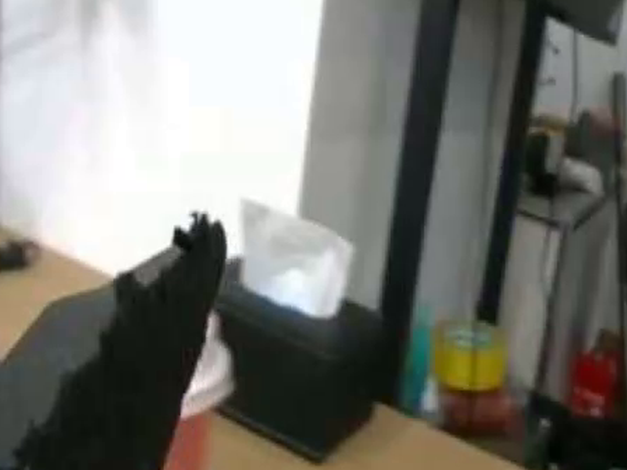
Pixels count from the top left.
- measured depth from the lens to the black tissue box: 0.682 m.
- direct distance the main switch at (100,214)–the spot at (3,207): No main switch in this image.
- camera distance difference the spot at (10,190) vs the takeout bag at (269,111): Not in frame.
